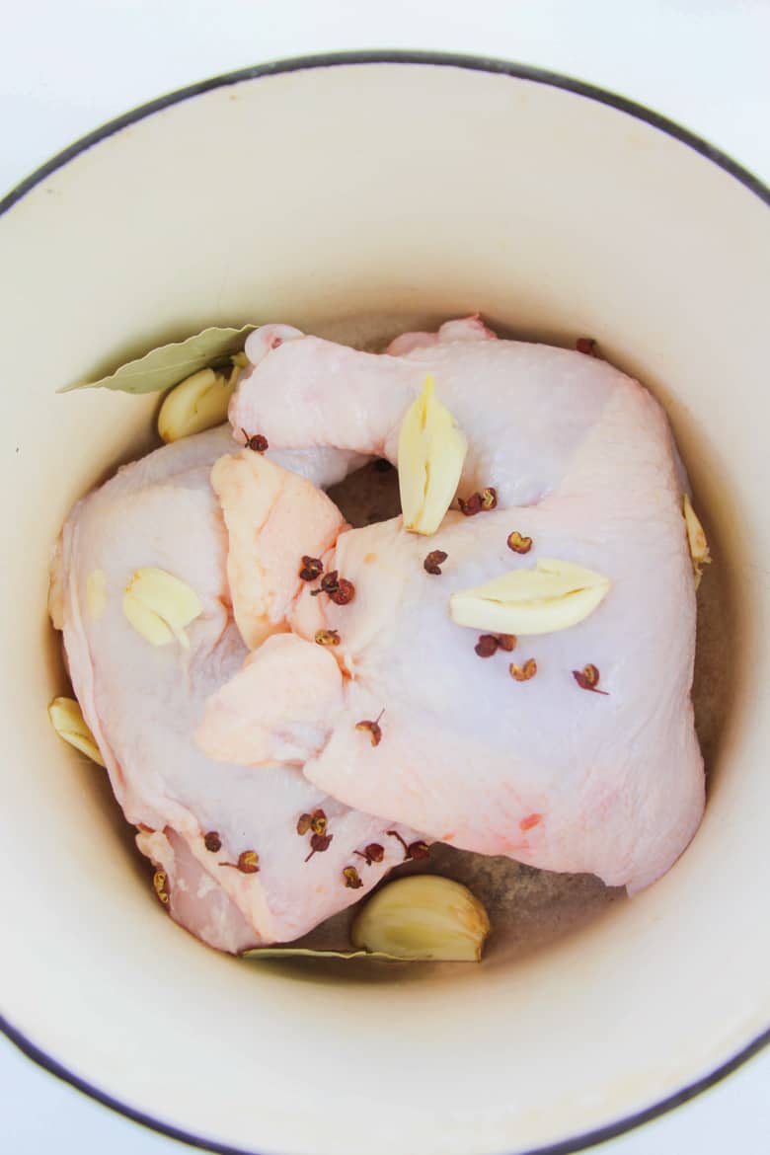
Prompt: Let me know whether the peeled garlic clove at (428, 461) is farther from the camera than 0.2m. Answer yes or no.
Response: Yes

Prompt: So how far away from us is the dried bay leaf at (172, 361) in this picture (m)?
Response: 0.417m

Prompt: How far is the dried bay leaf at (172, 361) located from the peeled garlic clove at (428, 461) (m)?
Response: 0.075m

